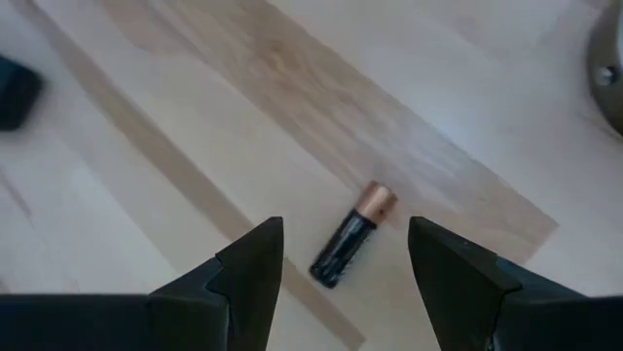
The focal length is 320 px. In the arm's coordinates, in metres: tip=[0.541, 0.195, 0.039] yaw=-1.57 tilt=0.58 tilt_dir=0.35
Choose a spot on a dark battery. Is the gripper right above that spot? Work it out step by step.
Dark battery: pixel (366, 215)
Going straight down, the gripper lands at: (354, 230)
Offset right in the picture ≈ 0.005 m
Offset up in the picture ≈ 0.007 m
Picture right, in the arm's axes = (cos(yaw), sin(yaw)) = (cos(-1.57), sin(-1.57)) = (0.001, -1.000)
Picture up, in the arm's axes = (-sin(yaw), cos(yaw)) = (1.000, 0.001)
Move = offset right × picture right + offset up × picture up = 0.005 × (0.001, -1.000) + 0.007 × (1.000, 0.001) = (0.007, -0.005) m
New position = tip + move = (0.541, 0.195) + (0.007, -0.005) = (0.548, 0.190) m
Length of the move = √(0.007² + (-0.005)²) = 0.009 m
Lined up (within 0.02 m)? 0.009 < 0.02, so yes
